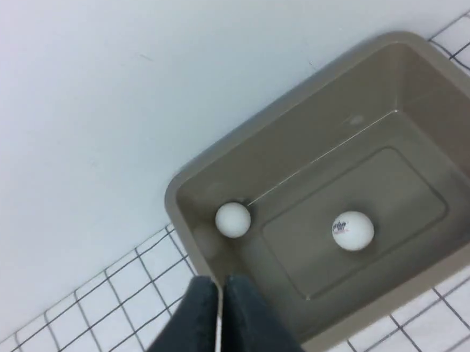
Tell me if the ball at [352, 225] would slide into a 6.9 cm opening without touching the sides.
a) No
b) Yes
b
